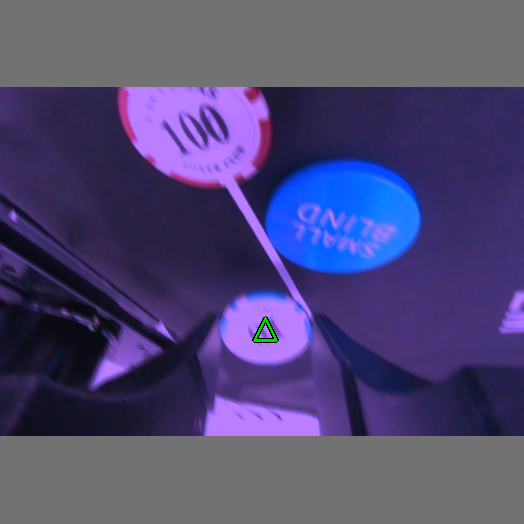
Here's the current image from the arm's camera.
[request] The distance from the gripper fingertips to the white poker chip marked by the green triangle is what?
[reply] around 0.3 in
